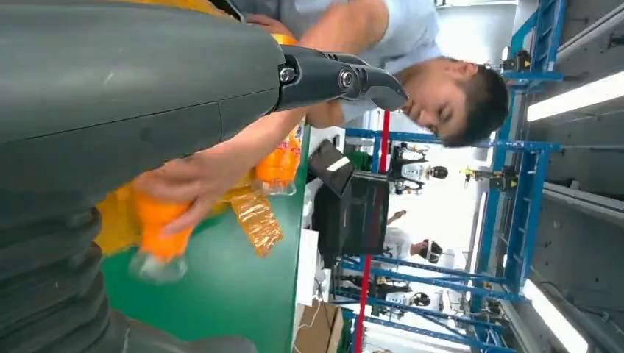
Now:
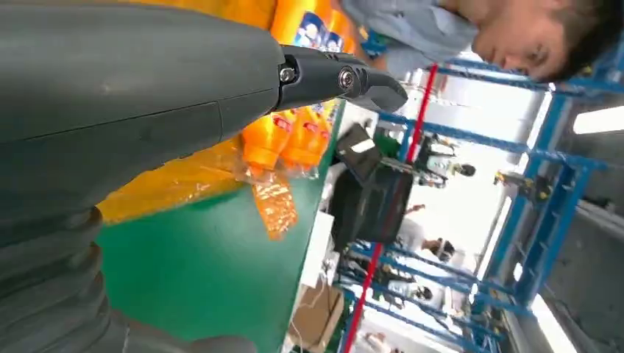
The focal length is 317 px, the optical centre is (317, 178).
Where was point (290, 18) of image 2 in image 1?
hidden
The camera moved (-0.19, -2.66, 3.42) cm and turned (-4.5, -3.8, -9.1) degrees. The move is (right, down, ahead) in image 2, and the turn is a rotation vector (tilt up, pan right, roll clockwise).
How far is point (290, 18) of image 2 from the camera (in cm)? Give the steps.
In image 1: hidden, so can't triangulate
Depth ~ 47.9 cm
